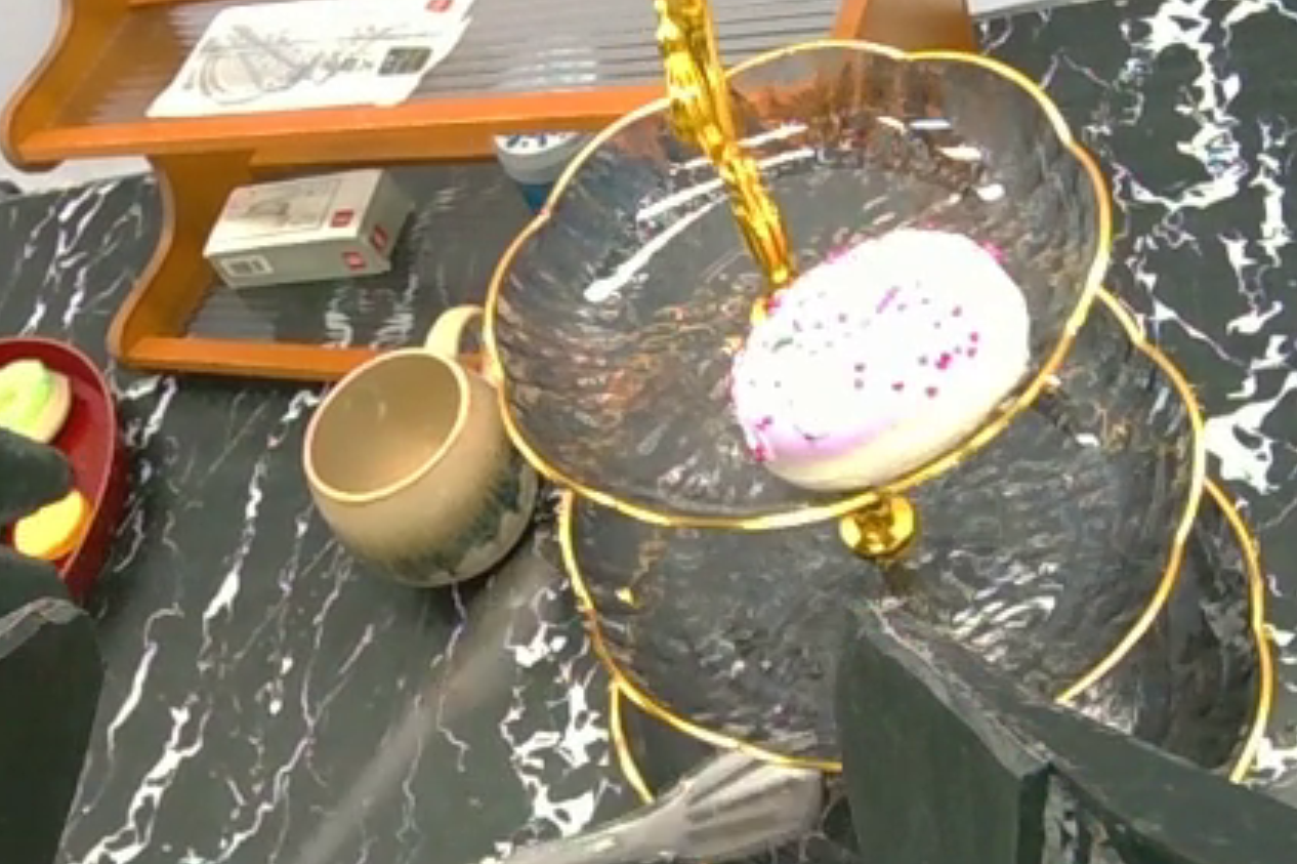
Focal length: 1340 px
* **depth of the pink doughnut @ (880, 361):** 0.29m
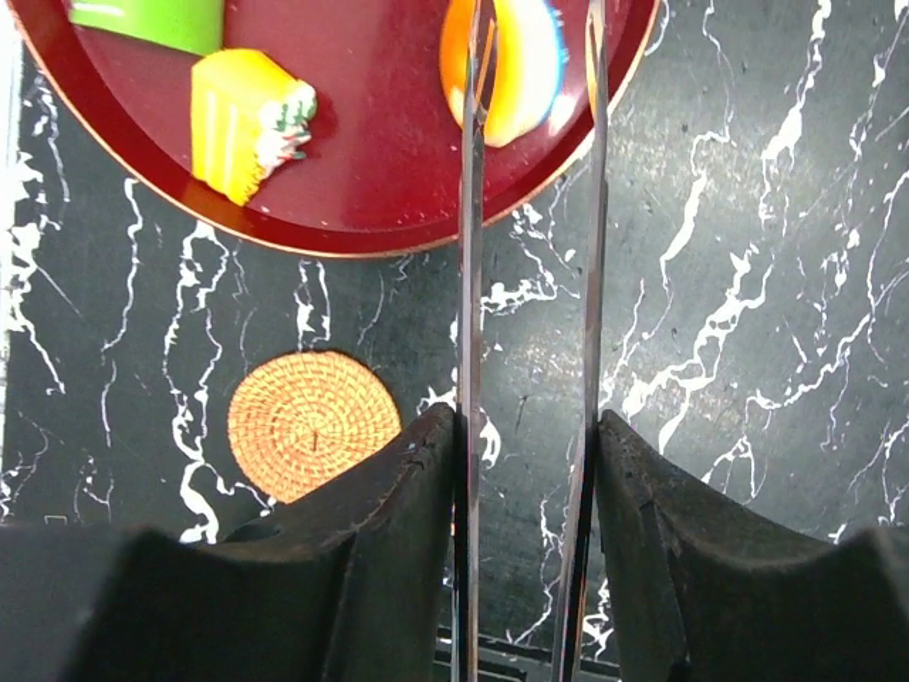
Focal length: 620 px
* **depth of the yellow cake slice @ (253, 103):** 0.27m
